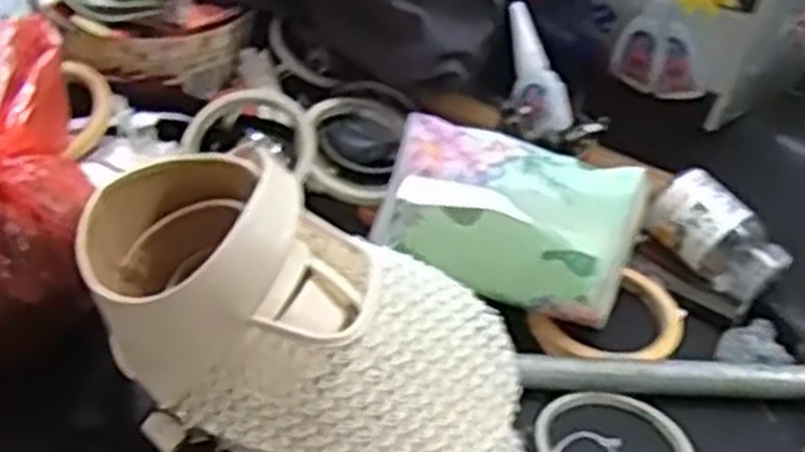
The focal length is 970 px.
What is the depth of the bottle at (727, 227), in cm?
63.1
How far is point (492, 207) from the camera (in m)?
0.550
